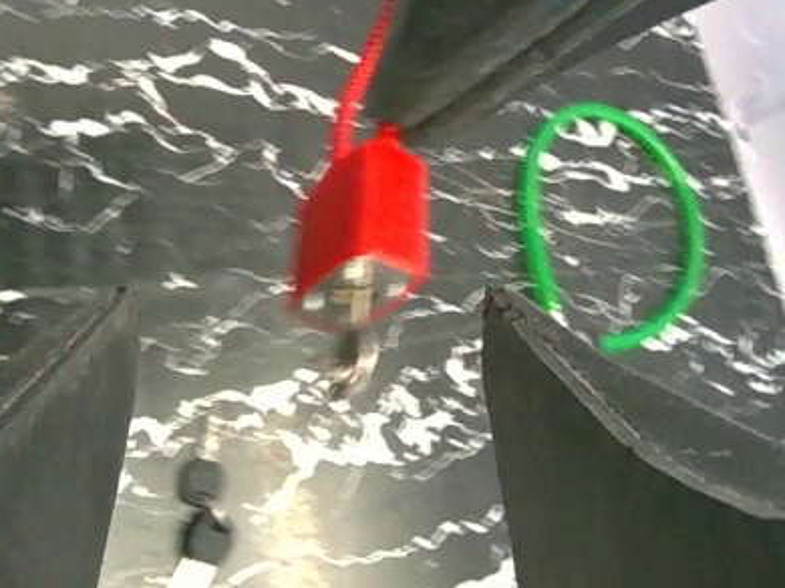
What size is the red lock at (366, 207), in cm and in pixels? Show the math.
Actual span ≈ 4.1 cm
Endpoints: (356, 327), (372, 138)
Span in the image = √((372 − 356)² + (327 − 138)²) = 190 px
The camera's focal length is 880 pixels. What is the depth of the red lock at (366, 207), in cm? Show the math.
Distance = focal length × actual span ÷ span in the image = 880 × 4.1 ÷ 190 = 19.0 cm
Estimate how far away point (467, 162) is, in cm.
63.6
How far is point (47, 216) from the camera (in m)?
0.466
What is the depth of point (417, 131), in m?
0.197
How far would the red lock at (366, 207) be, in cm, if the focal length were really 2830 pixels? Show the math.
Distance = focal length × actual span ÷ span in the image = 2830 × 4.1 ÷ 190 = 61.1 cm
